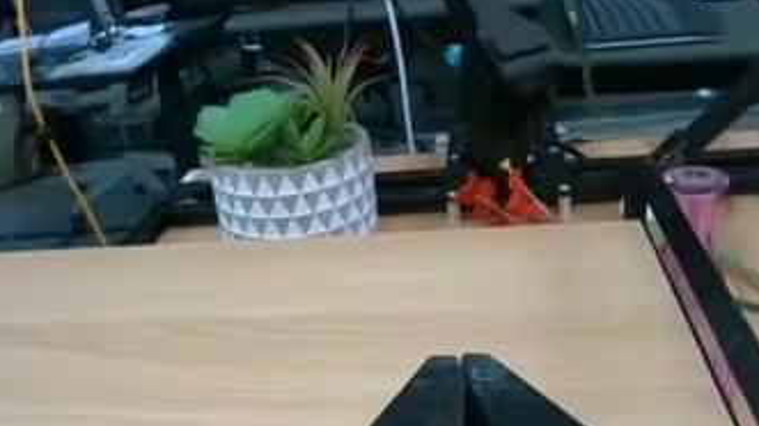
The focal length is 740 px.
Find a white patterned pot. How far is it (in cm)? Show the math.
Position in the image: (283, 202)
Edges: (217, 204), (371, 178)
Span in the image = √((371 − 217)² + (204 − 178)²) = 156 px
Real span ≈ 12.4 cm
Depth = focal length × real span ÷ span in the image = 740 × 12.4 ÷ 156 = 58.8 cm
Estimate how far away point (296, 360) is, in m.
0.29
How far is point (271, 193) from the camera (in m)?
0.56
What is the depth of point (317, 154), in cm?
57.1
